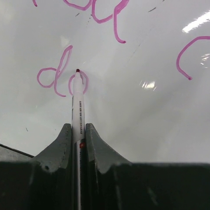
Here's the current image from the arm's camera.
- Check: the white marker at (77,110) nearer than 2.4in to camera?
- No
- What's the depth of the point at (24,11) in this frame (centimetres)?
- Approx. 14.9cm
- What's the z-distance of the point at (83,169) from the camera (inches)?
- Approx. 3.8in
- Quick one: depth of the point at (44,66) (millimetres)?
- Approx. 181mm
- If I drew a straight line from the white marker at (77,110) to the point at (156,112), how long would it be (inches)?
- Approx. 3.8in
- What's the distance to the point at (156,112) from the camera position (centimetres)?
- Approx. 20.2cm
